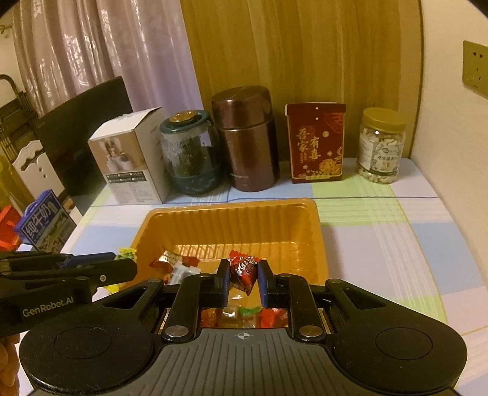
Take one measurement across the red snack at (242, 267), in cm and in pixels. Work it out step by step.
Actual span ~ 2.2 cm
Edges: (236, 288), (246, 254)
Span in the image = sqrt((246 - 236)**2 + (288 - 254)**2) = 35 px
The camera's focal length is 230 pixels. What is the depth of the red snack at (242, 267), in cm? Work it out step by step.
Distance = focal length * actual span / span in the image = 230 * 2.2 / 35 = 14.5 cm
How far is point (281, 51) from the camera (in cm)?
35.7
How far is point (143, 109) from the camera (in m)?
1.270
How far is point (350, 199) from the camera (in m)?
0.398
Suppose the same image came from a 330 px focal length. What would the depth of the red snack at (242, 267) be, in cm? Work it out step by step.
Distance = focal length * actual span / span in the image = 330 * 2.2 / 35 = 20.7 cm
